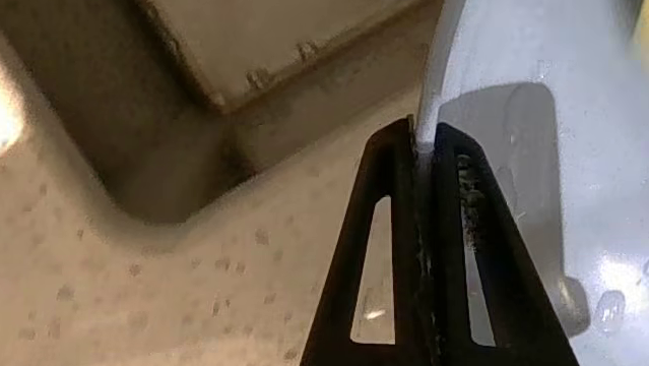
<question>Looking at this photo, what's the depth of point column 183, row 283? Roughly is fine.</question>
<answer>Its depth is about 17 cm.</answer>
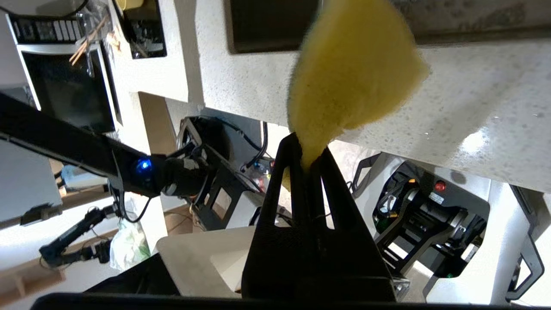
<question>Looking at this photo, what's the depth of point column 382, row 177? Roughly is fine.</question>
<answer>Its depth is about 100 cm.</answer>
